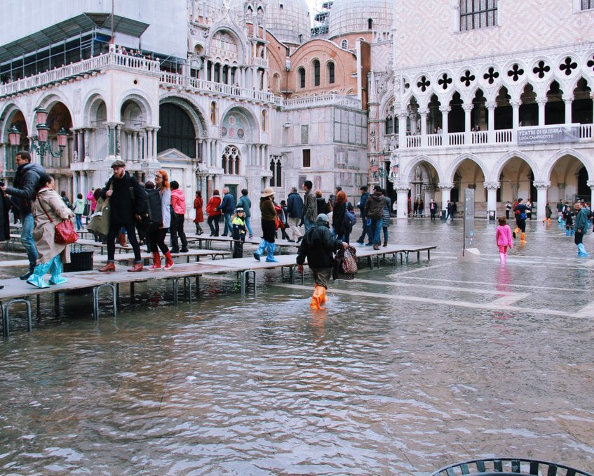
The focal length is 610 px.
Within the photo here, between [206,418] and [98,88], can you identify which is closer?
[206,418]

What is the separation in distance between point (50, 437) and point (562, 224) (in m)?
30.6

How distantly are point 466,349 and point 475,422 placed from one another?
2.12 m

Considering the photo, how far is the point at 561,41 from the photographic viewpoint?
112 feet

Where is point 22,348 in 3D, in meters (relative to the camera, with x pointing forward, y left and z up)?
(6.52, 2.91, -1.17)

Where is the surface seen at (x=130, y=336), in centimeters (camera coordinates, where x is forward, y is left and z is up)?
(704, 190, -113)

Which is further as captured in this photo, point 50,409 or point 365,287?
point 365,287

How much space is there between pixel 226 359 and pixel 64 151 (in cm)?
3528

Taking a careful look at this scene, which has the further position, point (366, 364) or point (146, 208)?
point (146, 208)

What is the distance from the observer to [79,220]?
24.1m

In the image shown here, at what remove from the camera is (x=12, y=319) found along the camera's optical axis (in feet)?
27.0

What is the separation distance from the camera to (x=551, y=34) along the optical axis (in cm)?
3441

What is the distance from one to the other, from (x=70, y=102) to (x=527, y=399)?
33660mm

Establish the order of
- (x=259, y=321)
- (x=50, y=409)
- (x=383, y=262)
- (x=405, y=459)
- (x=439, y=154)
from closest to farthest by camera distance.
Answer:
(x=405, y=459)
(x=50, y=409)
(x=259, y=321)
(x=383, y=262)
(x=439, y=154)

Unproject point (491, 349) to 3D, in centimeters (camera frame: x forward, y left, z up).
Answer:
(648, -206, -117)

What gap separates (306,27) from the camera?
58781 millimetres

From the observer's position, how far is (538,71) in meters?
35.3

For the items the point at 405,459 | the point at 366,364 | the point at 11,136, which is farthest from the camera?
the point at 11,136

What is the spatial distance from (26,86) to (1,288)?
33528mm

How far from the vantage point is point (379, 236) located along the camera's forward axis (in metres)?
14.4

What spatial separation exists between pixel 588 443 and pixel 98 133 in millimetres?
32965

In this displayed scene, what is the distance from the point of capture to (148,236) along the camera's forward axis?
966 cm

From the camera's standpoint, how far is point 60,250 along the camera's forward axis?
25.9 feet
